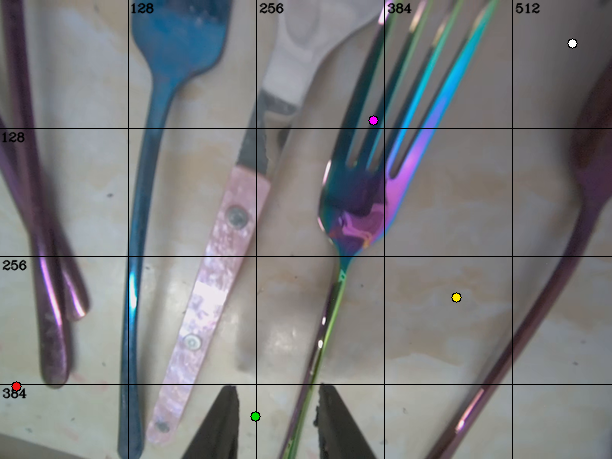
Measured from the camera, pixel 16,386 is 3.8in away.
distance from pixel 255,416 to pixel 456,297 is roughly 3.6in
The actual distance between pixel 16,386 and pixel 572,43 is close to 8.6in.
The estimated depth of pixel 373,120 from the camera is 2.9in.
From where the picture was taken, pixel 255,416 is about 4.2in away.
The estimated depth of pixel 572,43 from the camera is 2.8in.
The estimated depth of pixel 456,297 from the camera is 3.7in.
